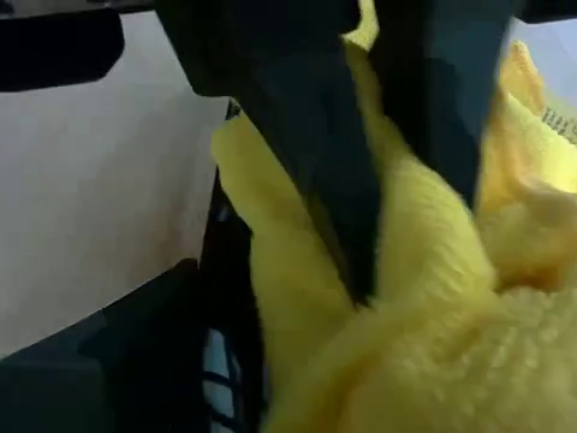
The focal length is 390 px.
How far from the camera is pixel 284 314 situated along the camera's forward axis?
0.075 meters

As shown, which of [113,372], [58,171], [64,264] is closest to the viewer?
[113,372]

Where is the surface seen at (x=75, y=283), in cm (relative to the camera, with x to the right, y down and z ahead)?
(-6.4, 2.0, 12.1)

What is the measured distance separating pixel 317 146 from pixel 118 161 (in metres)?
0.107

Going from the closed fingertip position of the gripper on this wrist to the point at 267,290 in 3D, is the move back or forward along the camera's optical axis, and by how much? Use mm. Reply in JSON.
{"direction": "back", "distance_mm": 30}

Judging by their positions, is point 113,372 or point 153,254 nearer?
point 113,372

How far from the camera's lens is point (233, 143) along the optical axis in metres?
0.091

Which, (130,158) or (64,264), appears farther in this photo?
(130,158)

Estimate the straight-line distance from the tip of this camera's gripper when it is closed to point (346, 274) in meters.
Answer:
0.040

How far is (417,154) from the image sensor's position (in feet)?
0.233

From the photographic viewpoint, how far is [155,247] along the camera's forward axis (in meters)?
0.128

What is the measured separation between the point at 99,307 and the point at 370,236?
0.286 ft

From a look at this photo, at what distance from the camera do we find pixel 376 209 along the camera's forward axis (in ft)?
0.226

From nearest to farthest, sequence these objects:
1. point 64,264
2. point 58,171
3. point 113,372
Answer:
point 113,372, point 64,264, point 58,171

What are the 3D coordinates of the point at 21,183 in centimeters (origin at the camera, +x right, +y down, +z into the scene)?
(-9.5, -1.2, 14.3)

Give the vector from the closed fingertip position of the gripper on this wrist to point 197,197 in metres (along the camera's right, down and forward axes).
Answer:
(-0.047, -0.025, 0.031)

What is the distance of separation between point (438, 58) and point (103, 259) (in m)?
0.110

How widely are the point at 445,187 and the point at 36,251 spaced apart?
0.406 feet

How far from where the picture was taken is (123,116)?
0.164m

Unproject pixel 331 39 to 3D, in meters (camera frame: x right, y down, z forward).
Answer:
(0.007, -0.030, 0.065)

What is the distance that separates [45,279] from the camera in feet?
0.399

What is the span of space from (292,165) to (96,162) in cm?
10.8

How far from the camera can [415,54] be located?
0.068m

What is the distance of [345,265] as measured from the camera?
6.9 cm

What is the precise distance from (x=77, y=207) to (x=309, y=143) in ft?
0.339

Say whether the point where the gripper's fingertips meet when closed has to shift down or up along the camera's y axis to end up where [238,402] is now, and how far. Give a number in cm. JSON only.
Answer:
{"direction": "down", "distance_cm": 2.8}
